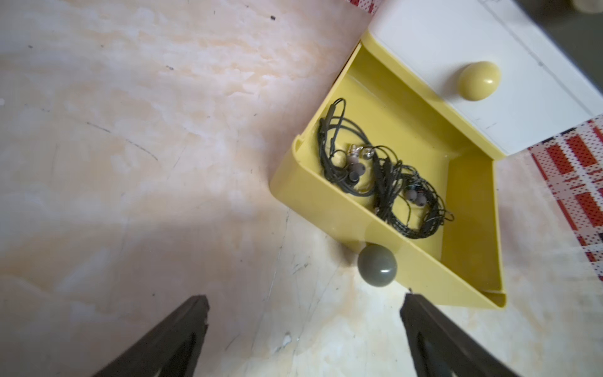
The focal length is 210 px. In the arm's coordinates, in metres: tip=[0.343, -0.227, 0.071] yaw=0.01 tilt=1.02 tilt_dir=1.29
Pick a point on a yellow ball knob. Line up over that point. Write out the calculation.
Yellow ball knob: at (480, 76)
Going straight down, the gripper lands at: (266, 306)
Gap right in the image ~ 0.130 m
Gap up in the image ~ 0.150 m
Image right, in the arm's axes = (cos(yaw), sin(yaw)) = (cos(0.01), sin(0.01)) = (1.000, 0.010)
Image up, in the arm's axes = (-sin(yaw), cos(yaw)) = (-0.010, 1.000)
Move = gap right * image right + gap up * image up = 0.130 * (1.000, 0.010) + 0.150 * (-0.010, 1.000) = (0.129, 0.151) m
Target = tip + move = (0.343, -0.227) + (0.129, 0.151) = (0.472, -0.076) m
Distance to move = sqrt(0.129**2 + 0.151**2) = 0.199 m
Lined up to begin with (within 0.02 m)? 0.199 >= 0.02, so no
